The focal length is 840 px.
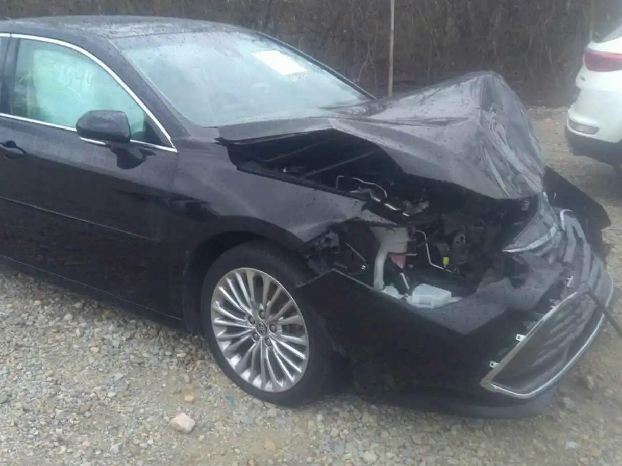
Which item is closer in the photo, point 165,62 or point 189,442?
point 189,442

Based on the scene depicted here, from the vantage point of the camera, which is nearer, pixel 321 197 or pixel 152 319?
pixel 321 197

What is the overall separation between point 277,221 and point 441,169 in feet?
2.30

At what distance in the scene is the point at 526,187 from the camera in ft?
12.1

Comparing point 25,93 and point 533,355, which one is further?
point 25,93

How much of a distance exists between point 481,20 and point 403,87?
1.41 meters

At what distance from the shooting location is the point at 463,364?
3262 mm

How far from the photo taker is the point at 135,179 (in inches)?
157

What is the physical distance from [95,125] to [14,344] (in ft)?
4.35

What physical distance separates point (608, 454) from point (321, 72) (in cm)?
281

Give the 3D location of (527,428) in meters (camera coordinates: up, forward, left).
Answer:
(-0.85, 3.71, -0.94)

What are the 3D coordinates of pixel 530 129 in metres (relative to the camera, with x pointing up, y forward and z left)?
(0.54, 4.51, -1.14)

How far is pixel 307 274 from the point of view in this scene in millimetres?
3518

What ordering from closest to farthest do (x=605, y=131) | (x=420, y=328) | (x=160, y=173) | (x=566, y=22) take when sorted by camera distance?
(x=420, y=328)
(x=160, y=173)
(x=605, y=131)
(x=566, y=22)

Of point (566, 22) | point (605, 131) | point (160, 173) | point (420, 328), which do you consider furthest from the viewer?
point (566, 22)

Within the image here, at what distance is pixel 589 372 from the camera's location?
416 centimetres

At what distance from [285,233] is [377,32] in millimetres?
8644

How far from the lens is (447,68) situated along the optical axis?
480 inches

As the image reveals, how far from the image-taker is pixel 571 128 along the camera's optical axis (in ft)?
23.4

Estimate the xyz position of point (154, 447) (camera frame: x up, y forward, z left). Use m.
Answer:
(-0.92, 3.53, 0.67)

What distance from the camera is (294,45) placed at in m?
11.6

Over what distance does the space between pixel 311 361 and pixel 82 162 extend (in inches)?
61.9

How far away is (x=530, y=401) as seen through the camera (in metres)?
3.42
